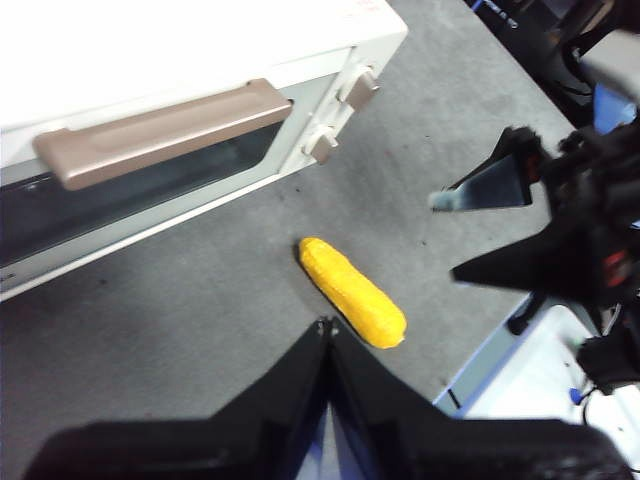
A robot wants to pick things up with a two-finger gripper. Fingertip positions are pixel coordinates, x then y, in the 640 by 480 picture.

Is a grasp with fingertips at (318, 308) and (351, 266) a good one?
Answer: Yes

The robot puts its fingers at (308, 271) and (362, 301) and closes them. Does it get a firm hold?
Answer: No

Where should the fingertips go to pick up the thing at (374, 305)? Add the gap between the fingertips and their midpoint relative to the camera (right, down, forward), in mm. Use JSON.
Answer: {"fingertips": [[329, 327], [374, 281]], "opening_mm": 76, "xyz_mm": [25, 62, 445]}

